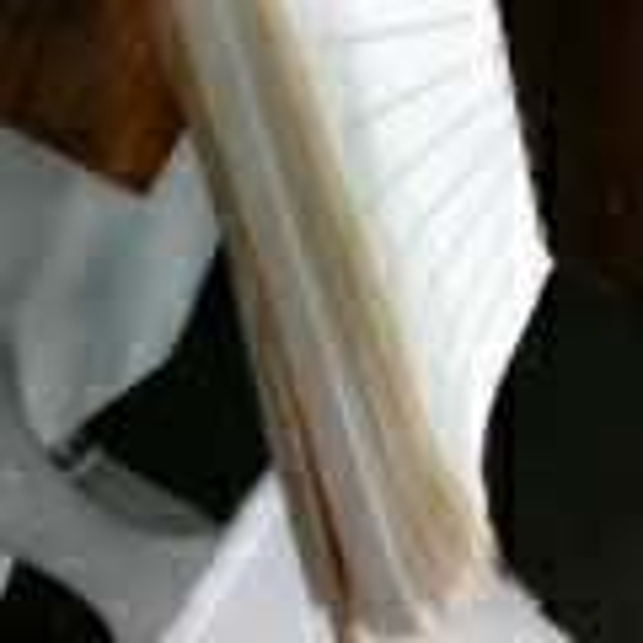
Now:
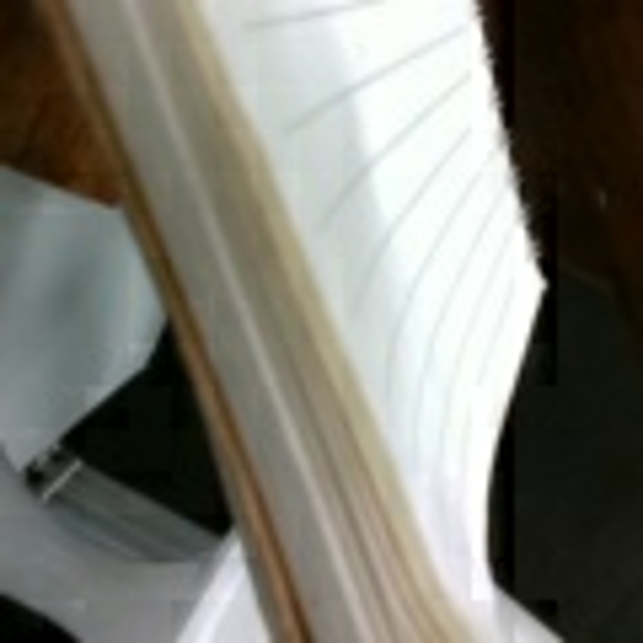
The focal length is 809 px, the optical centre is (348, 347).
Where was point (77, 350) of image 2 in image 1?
[103, 337]
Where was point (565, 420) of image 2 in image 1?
[577, 429]
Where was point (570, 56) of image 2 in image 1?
[588, 58]
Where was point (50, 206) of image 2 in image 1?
[85, 191]
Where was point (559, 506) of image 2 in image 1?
[570, 515]
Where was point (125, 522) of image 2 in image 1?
[141, 511]
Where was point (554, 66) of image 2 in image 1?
[572, 69]
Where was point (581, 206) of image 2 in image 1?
[595, 206]
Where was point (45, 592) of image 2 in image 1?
[66, 557]
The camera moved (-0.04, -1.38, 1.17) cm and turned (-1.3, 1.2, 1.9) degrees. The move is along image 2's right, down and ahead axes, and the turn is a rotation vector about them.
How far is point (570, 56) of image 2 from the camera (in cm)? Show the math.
In image 1: (588, 58)
Lens distortion: small
Without the rotation = (588, 58) rotated by (1.3, -1.2, -1.9) degrees = (562, 31)
Shift in y = 31 − 56 = -25 px
Pixels from centre = 31 − 347 = -316 px
Depth = (focal length × move down − pixels from centre × move ahead) / shift = (809 × (-1.38) − (-316) × 1.17) / (-25) = (-1116.42 − (-369.72)) / (-25) = -746.7 / (-25) = 29.9 cm
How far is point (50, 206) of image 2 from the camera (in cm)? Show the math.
In image 1: (85, 191)
Lens distortion: small
Without the rotation = (85, 191) rotated by (1.3, -1.2, -1.9) degrees = (59, 180)
Shift in y = 180 − 206 = -26 px
Pixels from centre = 180 − 347 = -167 px
Depth = (focal length × move down − pixels from centre × move ahead) / shift = (809 × (-1.38) − (-167) × 1.17) / (-26) = (-1116.42 − (-195.39)) / (-26) = -921.03 / (-26) = 35.4 cm
